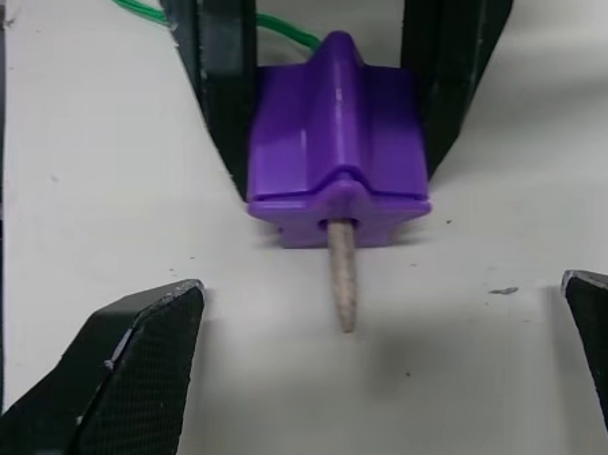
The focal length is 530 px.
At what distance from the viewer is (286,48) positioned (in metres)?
0.129

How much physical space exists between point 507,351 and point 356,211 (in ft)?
0.150

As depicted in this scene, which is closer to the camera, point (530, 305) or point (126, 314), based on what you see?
point (126, 314)

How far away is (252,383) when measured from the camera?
10.6 centimetres

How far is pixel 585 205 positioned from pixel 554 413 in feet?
0.154

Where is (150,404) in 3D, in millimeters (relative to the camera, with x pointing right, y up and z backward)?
(-22, -25, -76)

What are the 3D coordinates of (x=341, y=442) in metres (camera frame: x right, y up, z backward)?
(0.007, -0.042, -0.102)

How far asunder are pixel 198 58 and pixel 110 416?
0.057 meters

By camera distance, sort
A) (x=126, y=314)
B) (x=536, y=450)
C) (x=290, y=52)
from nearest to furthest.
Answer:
1. (x=126, y=314)
2. (x=536, y=450)
3. (x=290, y=52)

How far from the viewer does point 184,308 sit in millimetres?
91

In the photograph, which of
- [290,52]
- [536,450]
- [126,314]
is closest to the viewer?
[126,314]

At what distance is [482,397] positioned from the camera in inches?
4.10

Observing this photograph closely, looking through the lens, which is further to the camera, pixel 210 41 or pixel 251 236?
pixel 251 236

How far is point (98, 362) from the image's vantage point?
66mm

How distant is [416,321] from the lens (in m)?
0.110

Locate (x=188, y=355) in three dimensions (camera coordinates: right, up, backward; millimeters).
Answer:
(-20, -22, -92)

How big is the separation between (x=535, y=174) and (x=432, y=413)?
5.9cm

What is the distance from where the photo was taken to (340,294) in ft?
0.328

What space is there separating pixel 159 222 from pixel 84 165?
0.022 meters

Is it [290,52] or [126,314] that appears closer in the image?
[126,314]

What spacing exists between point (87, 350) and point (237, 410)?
0.144ft

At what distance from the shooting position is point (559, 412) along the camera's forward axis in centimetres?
10.2

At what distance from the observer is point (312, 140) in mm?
93
